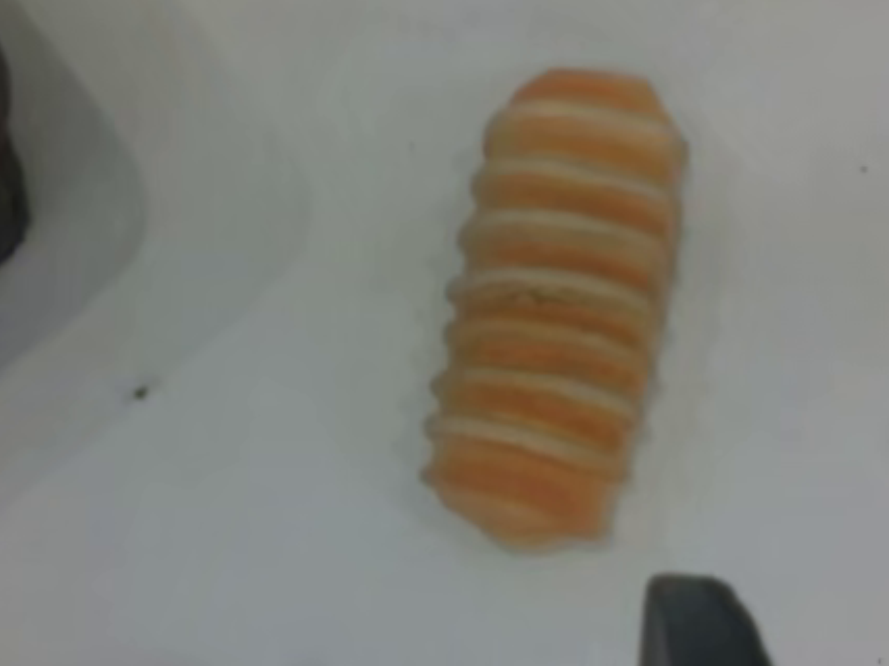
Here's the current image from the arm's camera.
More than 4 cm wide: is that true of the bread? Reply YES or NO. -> YES
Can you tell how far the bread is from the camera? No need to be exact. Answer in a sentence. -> As far as I can tell, the bread is 36 cm from the camera.
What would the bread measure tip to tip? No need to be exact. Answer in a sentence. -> In real life, the bread is about 15 cm long.
